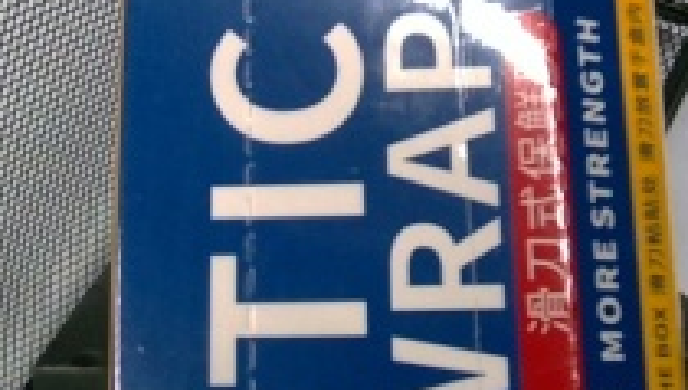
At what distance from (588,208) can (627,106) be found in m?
0.012

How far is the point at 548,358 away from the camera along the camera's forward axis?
0.233 ft

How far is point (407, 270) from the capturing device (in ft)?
0.236

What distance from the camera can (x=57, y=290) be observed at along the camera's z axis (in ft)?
0.912

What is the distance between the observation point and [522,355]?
2.79 inches

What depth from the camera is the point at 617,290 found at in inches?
2.87

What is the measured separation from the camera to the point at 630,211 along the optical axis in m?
0.074

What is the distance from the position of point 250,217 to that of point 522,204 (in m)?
0.028

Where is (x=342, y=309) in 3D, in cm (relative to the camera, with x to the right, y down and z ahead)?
(0.0, 1.2, 7.1)

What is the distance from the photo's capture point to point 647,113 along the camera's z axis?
0.076 m

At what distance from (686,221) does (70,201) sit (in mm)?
233

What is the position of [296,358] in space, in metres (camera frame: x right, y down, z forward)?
(-0.005, 0.016, 0.070)

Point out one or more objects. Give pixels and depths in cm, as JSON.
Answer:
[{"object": "box", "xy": [384, 276], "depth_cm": 7.2}]

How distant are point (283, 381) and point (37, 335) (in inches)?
9.35

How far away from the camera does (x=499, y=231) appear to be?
7.3cm
